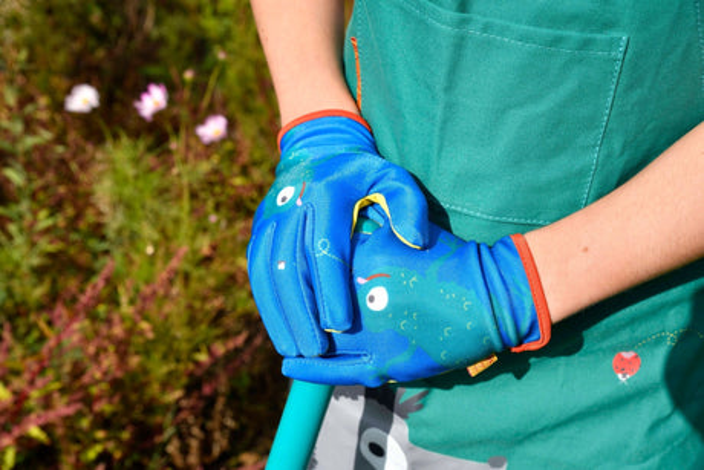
distance from camera to the glove cuff at (536, 296) = 48cm
distance from the glove cuff at (536, 296) to the blue gardening glove at (430, 310) = 6cm
measured depth of the blue gardening glove at (430, 310) = 49cm
lens-to-point (413, 349) distance = 50cm
point (470, 326) depth estimate = 49cm
point (586, 374) depth = 53cm
measured depth of point (551, 311) = 49cm
point (551, 311) distance from point (413, 349) = 8cm
